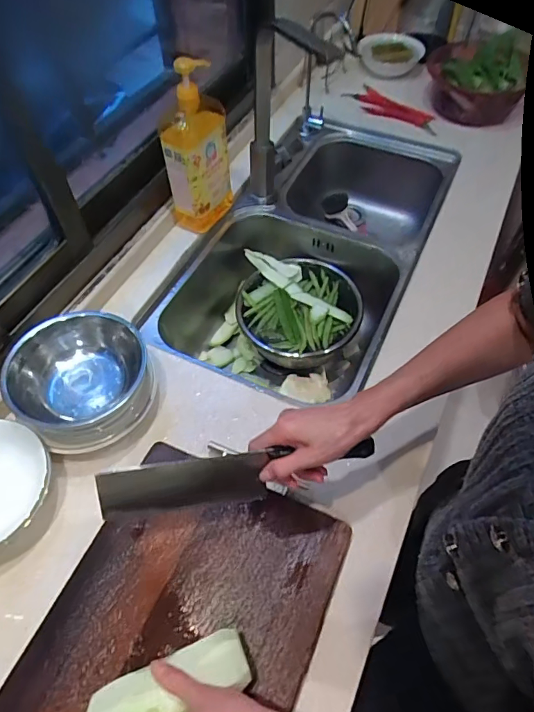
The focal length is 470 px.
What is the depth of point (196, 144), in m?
0.799
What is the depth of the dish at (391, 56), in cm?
128.1
